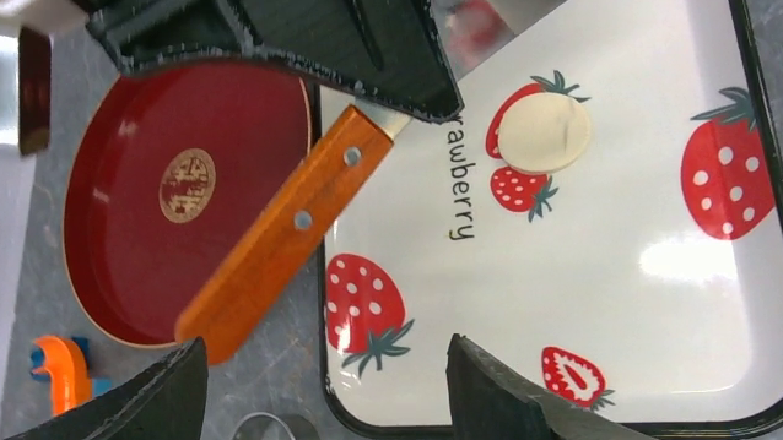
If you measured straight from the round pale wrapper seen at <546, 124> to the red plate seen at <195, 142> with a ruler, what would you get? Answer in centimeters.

~31.0 cm.

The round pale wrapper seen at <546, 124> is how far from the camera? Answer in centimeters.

~33.0 cm.

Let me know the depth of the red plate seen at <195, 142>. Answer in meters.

~0.492 m.

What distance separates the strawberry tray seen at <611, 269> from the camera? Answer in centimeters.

~29.9 cm.

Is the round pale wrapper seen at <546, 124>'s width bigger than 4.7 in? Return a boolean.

False

